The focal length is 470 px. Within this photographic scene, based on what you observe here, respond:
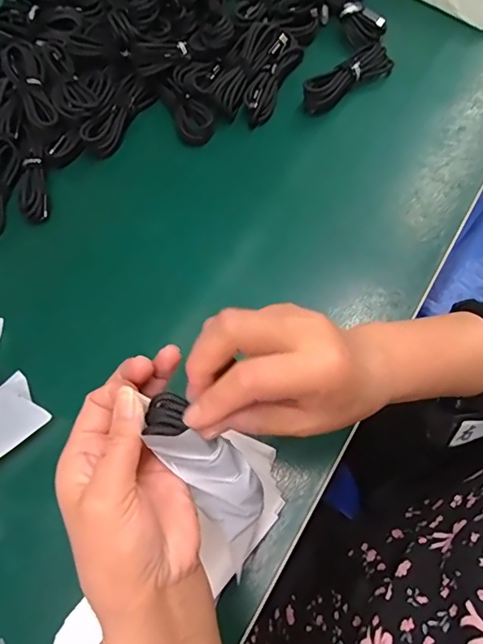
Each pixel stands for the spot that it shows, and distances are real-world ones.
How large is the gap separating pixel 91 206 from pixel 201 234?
126 millimetres

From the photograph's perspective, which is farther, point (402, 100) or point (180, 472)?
point (402, 100)

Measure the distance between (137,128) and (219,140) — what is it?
90 millimetres

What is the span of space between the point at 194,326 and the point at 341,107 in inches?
11.40

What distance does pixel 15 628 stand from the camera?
0.35m

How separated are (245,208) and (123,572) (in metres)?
0.39

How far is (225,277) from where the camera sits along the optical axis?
0.54m

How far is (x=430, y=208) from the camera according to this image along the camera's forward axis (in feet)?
1.49

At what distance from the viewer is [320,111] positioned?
0.50 m

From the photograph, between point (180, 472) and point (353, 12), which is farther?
point (353, 12)

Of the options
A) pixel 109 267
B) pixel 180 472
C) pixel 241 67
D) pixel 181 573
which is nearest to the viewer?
pixel 181 573

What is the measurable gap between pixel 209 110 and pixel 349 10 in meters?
0.20

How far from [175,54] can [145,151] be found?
10.3 centimetres

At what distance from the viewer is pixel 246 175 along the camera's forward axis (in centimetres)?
50.9

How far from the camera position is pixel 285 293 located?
52.2 cm

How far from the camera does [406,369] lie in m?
0.28

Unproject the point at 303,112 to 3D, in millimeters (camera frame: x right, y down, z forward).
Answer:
(67, -225, 506)

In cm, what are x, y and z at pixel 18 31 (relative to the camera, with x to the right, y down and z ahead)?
(-26.2, -34.1, 55.2)

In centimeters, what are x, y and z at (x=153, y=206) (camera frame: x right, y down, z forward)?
(-10.0, -13.1, 53.3)

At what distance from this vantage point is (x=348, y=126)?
0.50 meters

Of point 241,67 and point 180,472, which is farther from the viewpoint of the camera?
point 241,67

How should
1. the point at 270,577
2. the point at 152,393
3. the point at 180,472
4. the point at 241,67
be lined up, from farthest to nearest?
the point at 241,67 > the point at 270,577 > the point at 152,393 > the point at 180,472

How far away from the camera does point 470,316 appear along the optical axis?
0.32 metres
